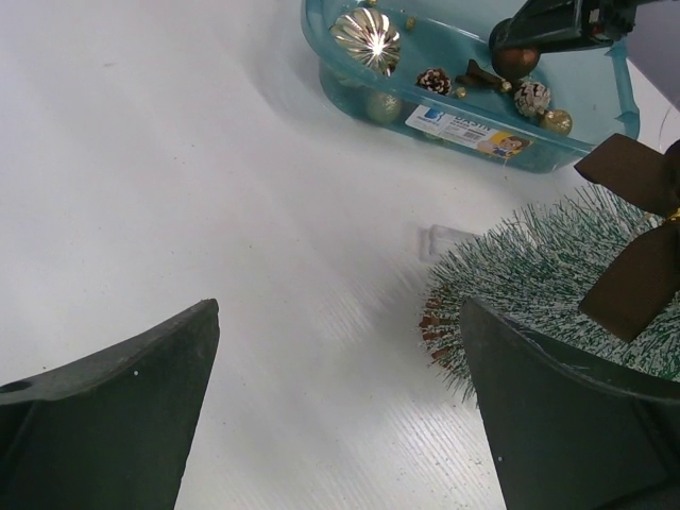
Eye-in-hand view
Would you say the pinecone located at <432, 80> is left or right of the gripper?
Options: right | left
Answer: right
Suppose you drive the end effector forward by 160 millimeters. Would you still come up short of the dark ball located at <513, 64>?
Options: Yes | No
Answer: Yes
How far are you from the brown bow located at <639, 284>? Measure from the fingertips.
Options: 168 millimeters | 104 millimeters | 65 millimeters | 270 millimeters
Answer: 104 millimeters
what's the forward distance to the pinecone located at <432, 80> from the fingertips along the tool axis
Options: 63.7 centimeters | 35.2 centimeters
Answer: 35.2 centimeters
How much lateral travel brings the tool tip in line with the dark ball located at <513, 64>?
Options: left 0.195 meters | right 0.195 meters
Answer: right 0.195 meters
